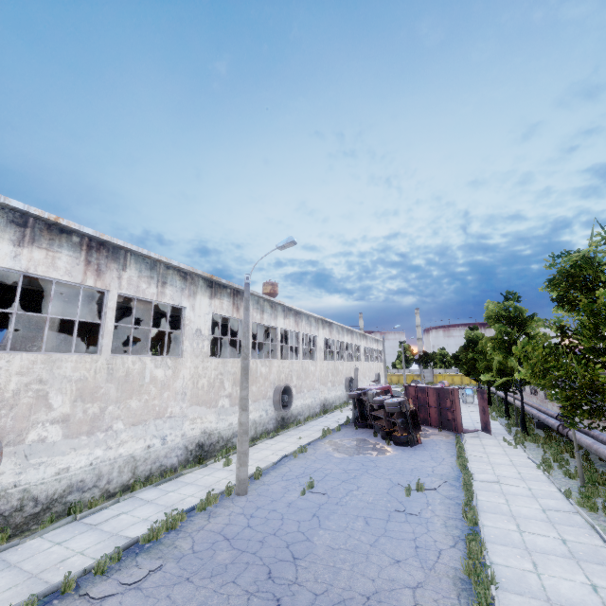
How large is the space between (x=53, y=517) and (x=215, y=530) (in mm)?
5520

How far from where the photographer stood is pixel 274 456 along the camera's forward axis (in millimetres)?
16734

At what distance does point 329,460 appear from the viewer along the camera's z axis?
16.0m

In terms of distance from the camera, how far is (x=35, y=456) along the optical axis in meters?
9.71

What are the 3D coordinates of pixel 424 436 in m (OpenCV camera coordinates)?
(8.52, 9.32, 21.22)

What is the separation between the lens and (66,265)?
11062 mm

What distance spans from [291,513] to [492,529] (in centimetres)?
624

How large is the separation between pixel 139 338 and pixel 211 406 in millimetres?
8912

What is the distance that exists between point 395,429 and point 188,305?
596 inches

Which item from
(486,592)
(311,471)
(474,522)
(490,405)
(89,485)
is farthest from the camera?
(490,405)

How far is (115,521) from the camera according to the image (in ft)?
32.5

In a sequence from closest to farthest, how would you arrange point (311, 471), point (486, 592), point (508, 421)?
1. point (486, 592)
2. point (311, 471)
3. point (508, 421)

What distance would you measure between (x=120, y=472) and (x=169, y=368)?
4.52 meters

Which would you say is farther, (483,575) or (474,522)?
(474,522)

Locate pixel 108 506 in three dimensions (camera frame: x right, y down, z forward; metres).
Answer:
(-7.01, 7.32, 10.92)

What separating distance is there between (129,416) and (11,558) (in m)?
5.07

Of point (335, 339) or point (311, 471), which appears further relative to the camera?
point (335, 339)

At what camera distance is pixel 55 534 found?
9.15 metres

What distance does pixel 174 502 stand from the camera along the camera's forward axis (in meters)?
11.2

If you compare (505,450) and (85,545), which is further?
(505,450)

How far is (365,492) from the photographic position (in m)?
11.9

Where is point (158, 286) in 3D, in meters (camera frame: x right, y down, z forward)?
(-6.95, -0.80, 14.59)

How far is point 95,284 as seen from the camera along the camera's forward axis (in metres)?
11.9
